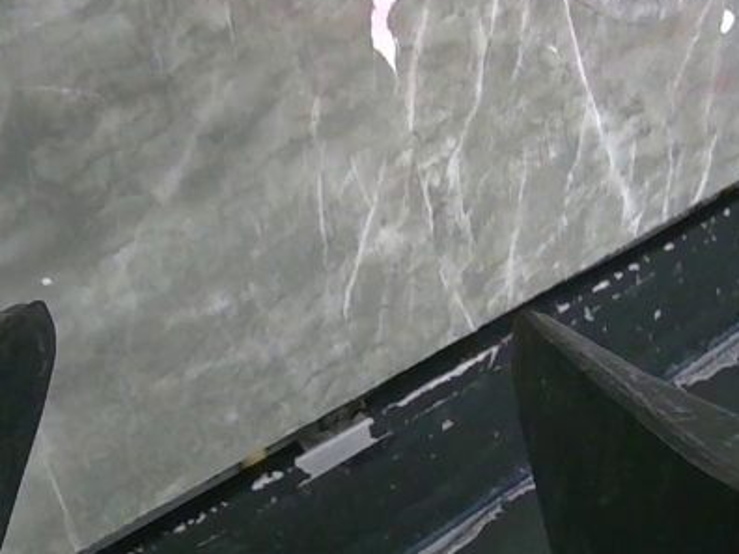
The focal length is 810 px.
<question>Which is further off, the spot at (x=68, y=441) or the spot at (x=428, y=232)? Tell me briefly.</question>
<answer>Probably the spot at (x=428, y=232).</answer>
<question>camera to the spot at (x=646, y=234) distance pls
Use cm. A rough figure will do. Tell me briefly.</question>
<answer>That's 36 cm.</answer>
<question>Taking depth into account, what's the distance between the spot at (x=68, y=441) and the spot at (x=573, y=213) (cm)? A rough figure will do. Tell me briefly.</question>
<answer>20 cm</answer>
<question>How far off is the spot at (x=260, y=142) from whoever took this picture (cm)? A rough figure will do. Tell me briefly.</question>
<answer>I'd say 24 cm.</answer>
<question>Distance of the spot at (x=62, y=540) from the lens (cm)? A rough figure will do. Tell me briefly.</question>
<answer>23 cm, roughly.</answer>
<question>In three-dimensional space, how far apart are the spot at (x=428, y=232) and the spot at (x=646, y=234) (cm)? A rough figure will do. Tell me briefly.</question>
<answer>approx 12 cm</answer>
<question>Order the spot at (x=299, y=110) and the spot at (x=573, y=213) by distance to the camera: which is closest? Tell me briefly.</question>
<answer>The spot at (x=299, y=110).</answer>
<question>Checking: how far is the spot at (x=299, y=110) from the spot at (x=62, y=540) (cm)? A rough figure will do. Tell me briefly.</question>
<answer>The distance is about 15 cm.</answer>
